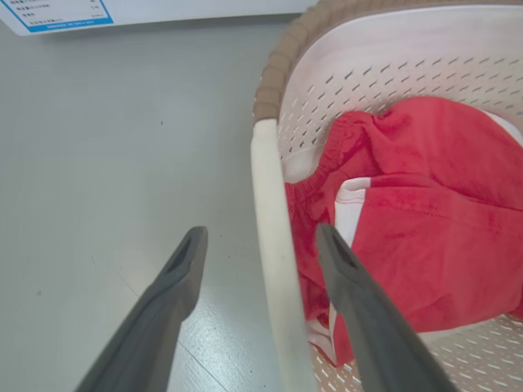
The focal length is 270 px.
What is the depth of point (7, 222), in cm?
22.2
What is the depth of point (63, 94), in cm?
23.8
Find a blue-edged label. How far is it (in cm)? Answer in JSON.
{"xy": [45, 15], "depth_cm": 17.5}
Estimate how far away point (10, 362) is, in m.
0.212
